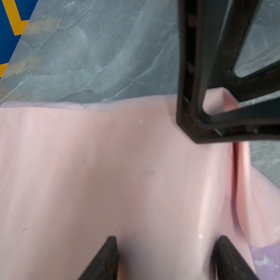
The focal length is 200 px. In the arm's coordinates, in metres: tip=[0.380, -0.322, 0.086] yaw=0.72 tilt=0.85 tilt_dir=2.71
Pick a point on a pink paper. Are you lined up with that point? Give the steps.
Pink paper: at (77, 176)
Spot straight below the gripper: (166, 249)
Error right in the picture ≈ -0.053 m
Error up in the picture ≈ 0.033 m
Picture right, in the arm's axes = (cos(yaw), sin(yaw)) = (cos(0.72), sin(0.72)) = (0.752, 0.659)
Picture up, in the arm's axes = (-sin(yaw), cos(yaw)) = (-0.659, 0.752)
Move = error right × picture right + error up × picture up = -0.053 × (0.752, 0.659) + 0.033 × (-0.659, 0.752) = (-0.062, -0.010) m
Goal = tip + move = (0.380, -0.322) + (-0.062, -0.010) = (0.318, -0.332) m
Length of the move = √((-0.062)² + (-0.010)²) = 0.063 m
Lined up (within 0.02 m)? 0.063 ≥ 0.02, so no
